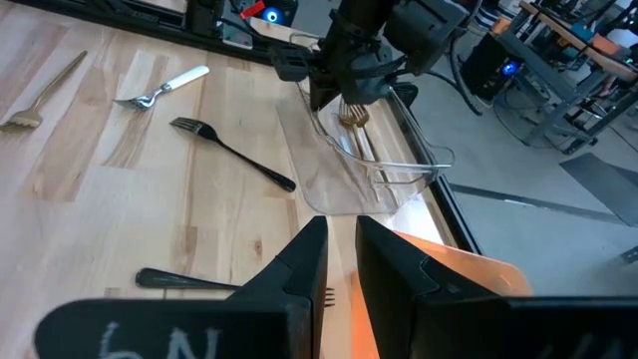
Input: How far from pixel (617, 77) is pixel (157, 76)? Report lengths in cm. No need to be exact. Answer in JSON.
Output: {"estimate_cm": 319}
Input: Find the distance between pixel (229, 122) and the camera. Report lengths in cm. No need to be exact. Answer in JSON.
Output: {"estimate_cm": 44}
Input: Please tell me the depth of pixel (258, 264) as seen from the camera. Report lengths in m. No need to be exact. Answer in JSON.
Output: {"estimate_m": 0.32}
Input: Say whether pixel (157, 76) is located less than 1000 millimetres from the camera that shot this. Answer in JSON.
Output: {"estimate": true}
